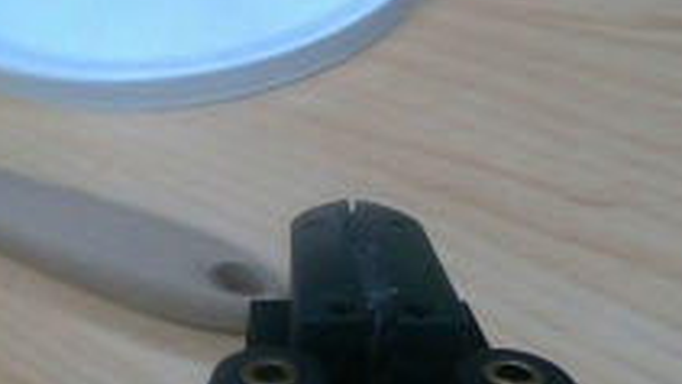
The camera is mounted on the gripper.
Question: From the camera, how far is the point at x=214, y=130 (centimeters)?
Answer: 21.5

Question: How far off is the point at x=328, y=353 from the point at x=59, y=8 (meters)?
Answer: 0.211

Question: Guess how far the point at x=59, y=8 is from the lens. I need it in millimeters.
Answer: 244

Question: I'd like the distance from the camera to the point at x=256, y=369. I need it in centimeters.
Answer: 7.3

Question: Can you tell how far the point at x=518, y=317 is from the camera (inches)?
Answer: 6.7

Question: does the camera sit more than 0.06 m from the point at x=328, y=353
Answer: yep

